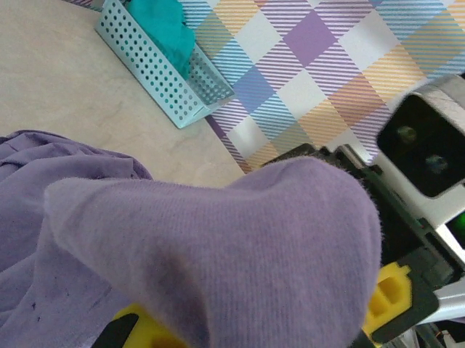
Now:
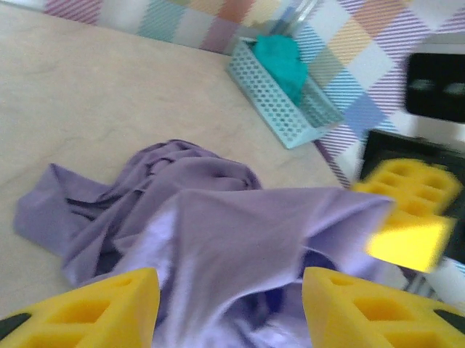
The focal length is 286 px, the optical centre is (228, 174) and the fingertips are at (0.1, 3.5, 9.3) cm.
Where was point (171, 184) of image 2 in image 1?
[19, 202]
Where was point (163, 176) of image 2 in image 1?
[5, 191]
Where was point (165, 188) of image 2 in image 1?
[9, 209]
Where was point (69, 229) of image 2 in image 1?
out of view
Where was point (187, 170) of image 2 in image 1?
[45, 176]
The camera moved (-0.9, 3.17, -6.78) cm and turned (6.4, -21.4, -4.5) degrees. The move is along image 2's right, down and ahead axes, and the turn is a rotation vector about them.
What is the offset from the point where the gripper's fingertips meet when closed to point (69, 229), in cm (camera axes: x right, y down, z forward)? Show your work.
Same point in image 1: out of view, so can't triangulate
Estimated depth ≈ 28.4 cm
Right of the camera = (x - centre x) · depth / focal length = (69 - 228) · 28.4 / 286 = -15.8 cm
Down from the camera = (y - centre y) · depth / focal length = (229 - 174) · 28.4 / 286 = 5.5 cm
From the fingertips = (right, down, depth) - fingertips = (-15.8, 5.5, 28.4) - (0.1, 3.5, 9.3) = (-15.9, 2.0, 19.1) cm
Is that point where the fingertips would close? no
